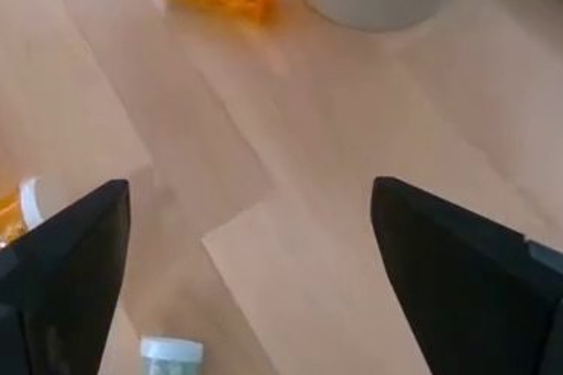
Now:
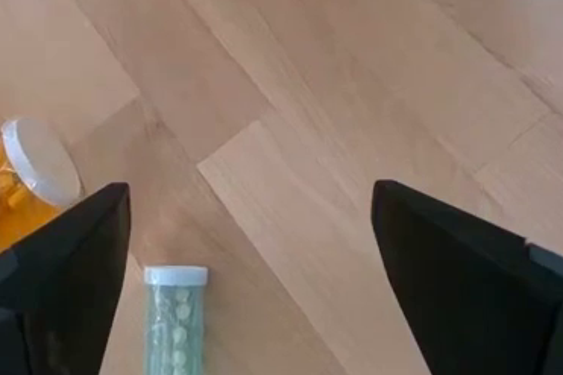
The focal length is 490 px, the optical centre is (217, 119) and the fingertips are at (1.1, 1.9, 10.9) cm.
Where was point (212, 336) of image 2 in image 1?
out of view
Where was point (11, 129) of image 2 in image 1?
[29, 186]
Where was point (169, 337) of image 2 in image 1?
out of view
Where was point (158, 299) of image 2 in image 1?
[152, 373]
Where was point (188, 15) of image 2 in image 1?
[205, 92]
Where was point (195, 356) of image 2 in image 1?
out of view
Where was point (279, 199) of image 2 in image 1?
[280, 281]
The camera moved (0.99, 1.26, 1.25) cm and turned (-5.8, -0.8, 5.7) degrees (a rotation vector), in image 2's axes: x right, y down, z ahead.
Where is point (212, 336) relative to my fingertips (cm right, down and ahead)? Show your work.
In image 1: out of view, so can't triangulate
Depth ~ 21.0 cm
Right of the camera = (x - centre x) * depth / focal length = (212 - 217) * 21.0 / 490 = -0.2 cm
Down from the camera = (y - centre y) * depth / focal length = (336 - 119) * 21.0 / 490 = 9.3 cm
From the fingertips = (right, down, depth) - fingertips = (-0.2, 9.3, 21.0) - (1.1, 1.9, 10.9) = (-1.3, 7.4, 10.1) cm
Between the fingers? no
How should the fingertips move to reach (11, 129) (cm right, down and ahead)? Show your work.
In image 1: (29, 186)
Lens distortion: small
Without the rotation = (29, 186) rotated by (5.8, 0.8, -5.7) degrees = (44, 154)
Disparity in x = 44 - 11 = 33 px
Pixels from centre = 44 - 217 = -173 px
Depth = (focal length * move right - pixels from centre * move ahead) / disparity = (490 * 0.99 - (-173) * 1.25) / 33 = (485.1 - (-216.25)) / 33 = 701.35 / 33 = 21.3 cm
Right of the camera = (x - centre x) * depth / focal length = (11 - 217) * 21.3 / 490 = -9.0 cm
Down from the camera = (y - centre y) * depth / focal length = (129 - 119) * 21.3 / 490 = 0.4 cm
From the fingertips = (right, down, depth) - fingertips = (-9.0, 0.4, 21.3) - (1.1, 1.9, 10.9) = (-10.1, -1.5, 10.4) cm
Between the fingers? no
